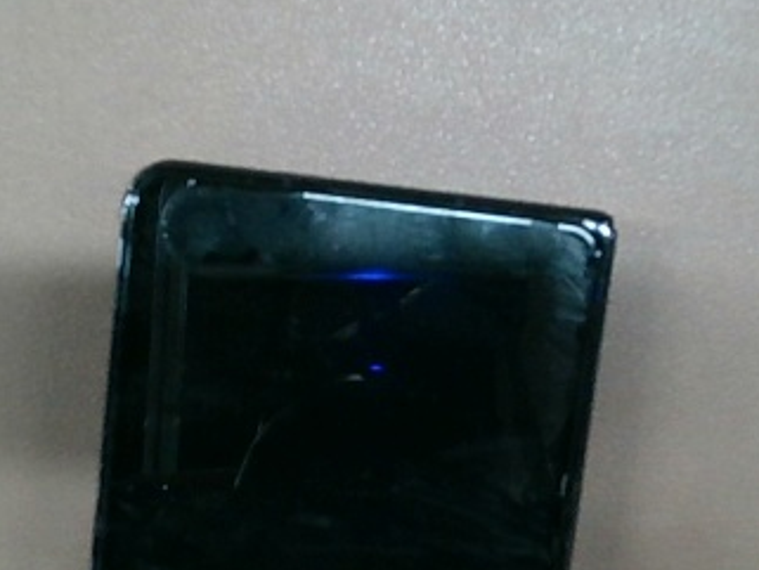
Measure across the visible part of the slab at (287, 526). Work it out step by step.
Real span ≈ 7.0 cm
Opposite edges: (97, 509), (570, 553)
Span in pixels = sqrt((570 - 97)^2 + (553 - 509)^2) = 475 px
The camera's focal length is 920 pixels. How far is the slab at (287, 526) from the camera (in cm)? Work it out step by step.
Depth = focal length * real span / span in pixels = 920 * 7.0 / 475 = 13.6 cm
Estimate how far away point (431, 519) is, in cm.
13.3
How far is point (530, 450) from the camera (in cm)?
13.2
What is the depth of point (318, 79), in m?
0.138
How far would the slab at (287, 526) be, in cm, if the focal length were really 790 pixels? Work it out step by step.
Depth = focal length * real span / span in pixels = 790 * 7.0 / 475 = 11.6 cm
